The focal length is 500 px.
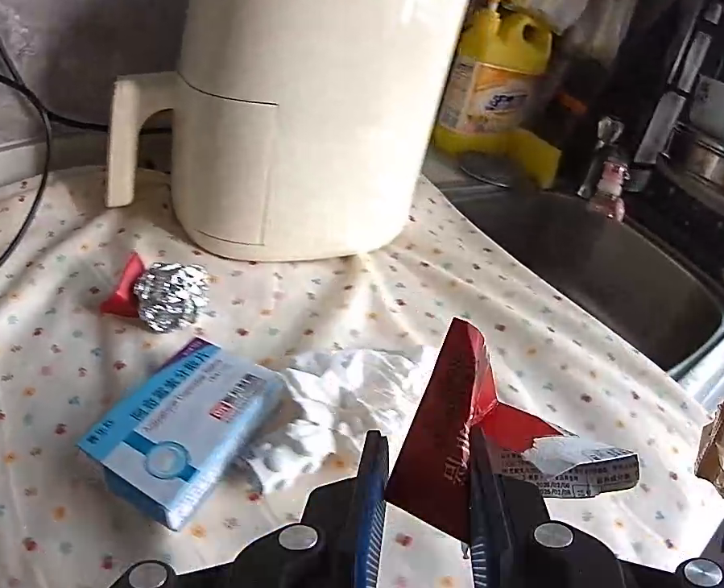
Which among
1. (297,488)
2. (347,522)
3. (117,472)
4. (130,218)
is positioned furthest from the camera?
(130,218)

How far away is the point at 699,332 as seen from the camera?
533 mm

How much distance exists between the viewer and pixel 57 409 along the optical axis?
25.0 centimetres

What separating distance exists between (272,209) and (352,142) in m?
0.07

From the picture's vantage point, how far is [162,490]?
19.7 cm

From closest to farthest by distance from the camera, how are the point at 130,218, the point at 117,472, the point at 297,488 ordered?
the point at 117,472, the point at 297,488, the point at 130,218

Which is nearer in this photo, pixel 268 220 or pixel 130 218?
pixel 268 220

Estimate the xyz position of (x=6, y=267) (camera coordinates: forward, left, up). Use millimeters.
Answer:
(328, 293, 25)

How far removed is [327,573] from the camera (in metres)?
0.07

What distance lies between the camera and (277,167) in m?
0.33

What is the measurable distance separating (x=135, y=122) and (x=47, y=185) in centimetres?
13.4

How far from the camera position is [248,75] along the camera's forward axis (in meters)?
0.29

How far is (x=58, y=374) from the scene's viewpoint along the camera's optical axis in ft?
0.88

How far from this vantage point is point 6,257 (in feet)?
1.03

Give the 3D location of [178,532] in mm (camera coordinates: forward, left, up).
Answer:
(209, 92, -113)

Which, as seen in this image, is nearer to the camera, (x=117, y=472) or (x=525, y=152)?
(x=117, y=472)

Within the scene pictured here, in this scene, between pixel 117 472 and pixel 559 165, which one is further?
pixel 559 165

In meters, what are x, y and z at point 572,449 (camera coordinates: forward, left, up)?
(0.116, -0.054, -0.041)

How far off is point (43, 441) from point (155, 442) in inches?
3.33

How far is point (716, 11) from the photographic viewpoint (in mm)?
498

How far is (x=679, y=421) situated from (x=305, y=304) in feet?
0.99

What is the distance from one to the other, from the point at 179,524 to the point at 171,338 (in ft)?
0.46

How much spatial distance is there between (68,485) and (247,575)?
0.21 m
